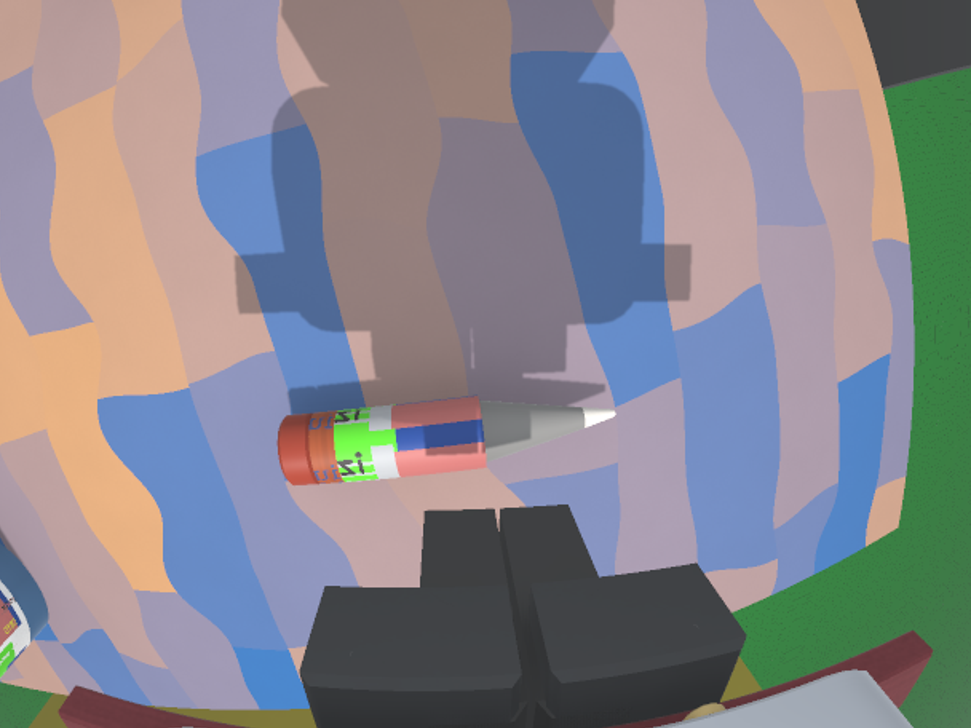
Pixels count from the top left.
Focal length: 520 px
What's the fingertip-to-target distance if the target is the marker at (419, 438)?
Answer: 3.9 cm
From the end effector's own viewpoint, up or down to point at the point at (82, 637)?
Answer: down
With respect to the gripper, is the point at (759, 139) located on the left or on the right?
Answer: right
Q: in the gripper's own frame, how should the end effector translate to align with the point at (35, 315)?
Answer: left 14.0 cm, then up 3.6 cm
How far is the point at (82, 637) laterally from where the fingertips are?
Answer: left 16.2 cm
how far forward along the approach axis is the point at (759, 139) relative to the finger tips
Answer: 5.6 cm
